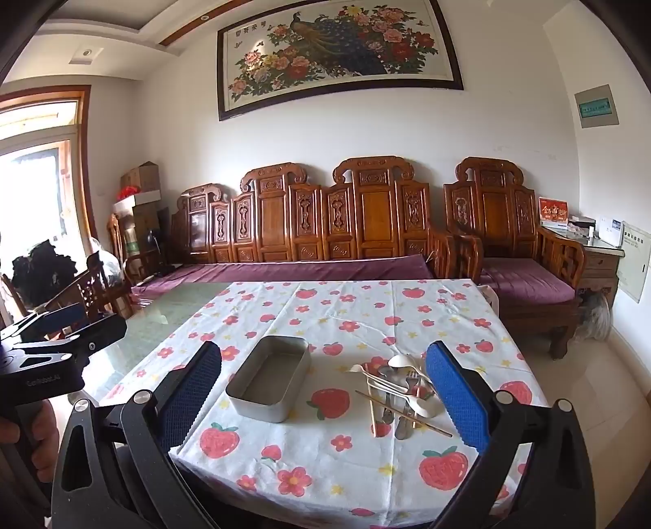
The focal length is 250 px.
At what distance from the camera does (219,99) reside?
1.514m

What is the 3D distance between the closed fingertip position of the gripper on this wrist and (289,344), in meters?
0.471

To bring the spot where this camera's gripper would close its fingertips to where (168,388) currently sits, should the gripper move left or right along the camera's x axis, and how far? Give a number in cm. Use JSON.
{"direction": "left", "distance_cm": 6.0}

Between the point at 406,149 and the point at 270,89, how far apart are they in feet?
3.479

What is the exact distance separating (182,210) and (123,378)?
178.3 cm

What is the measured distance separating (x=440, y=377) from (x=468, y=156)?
5.602ft

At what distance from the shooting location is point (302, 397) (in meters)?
0.456

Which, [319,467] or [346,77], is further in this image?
[346,77]

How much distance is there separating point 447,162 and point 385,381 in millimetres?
1464

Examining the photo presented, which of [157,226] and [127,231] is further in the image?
[157,226]

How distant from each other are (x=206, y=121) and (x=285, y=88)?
72.6cm

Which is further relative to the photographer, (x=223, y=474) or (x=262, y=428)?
(x=262, y=428)

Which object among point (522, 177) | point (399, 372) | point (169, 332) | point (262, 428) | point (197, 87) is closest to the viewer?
point (262, 428)

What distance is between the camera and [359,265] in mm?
1442

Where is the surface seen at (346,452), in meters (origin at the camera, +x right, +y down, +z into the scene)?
(0.036, 0.285, 0.327)

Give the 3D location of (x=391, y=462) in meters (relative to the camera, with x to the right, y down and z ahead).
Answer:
(0.103, 0.289, 0.295)

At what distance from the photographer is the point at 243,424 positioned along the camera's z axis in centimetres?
39.2

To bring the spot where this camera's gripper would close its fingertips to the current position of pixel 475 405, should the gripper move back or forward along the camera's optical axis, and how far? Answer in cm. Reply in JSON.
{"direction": "back", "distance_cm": 6.1}

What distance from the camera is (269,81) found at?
139.8 cm

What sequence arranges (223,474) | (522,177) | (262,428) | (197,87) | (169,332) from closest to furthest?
1. (223,474)
2. (262,428)
3. (169,332)
4. (522,177)
5. (197,87)

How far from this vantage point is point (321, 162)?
157.0 cm

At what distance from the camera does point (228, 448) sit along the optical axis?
1.104 feet

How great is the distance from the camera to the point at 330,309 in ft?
2.580

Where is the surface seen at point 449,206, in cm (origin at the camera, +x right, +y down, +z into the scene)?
(78.8, -42.9, 139.3)

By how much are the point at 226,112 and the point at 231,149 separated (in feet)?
1.060

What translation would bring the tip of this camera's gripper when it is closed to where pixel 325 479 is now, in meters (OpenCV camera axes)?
(0.001, 0.268, 0.153)

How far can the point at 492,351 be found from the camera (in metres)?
0.480
